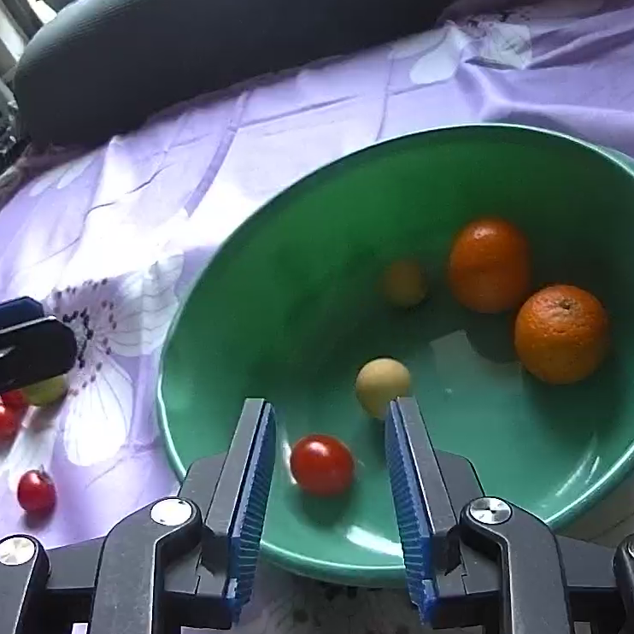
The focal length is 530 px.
From the green bowl located at (282, 321), which vertical direction in the image leads to the red cherry tomato located at (319, 460)? Say up or down.
down
Would a 6 cm gap between the fingers be too small for the red cherry tomato located at (319, 460)? Return a boolean.
false
